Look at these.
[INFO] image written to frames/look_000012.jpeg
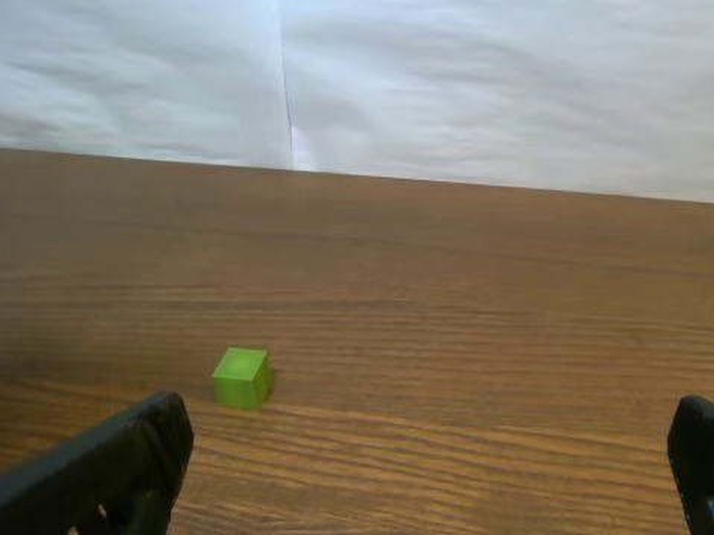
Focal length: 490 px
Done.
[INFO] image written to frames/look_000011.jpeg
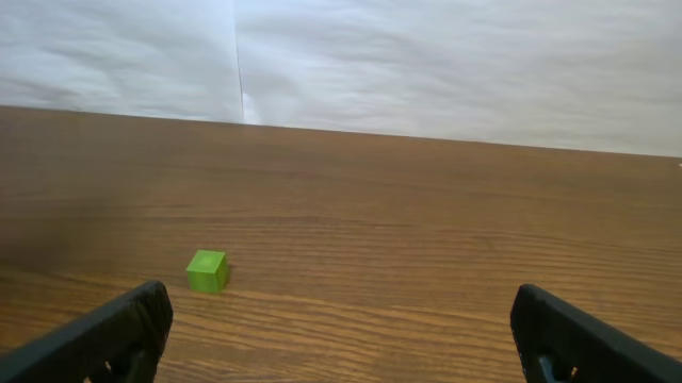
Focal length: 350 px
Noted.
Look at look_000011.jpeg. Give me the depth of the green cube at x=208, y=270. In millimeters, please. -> ~301 mm.
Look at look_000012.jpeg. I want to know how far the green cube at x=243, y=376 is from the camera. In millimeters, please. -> ~301 mm.
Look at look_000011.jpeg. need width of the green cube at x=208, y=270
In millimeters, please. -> ~35 mm.
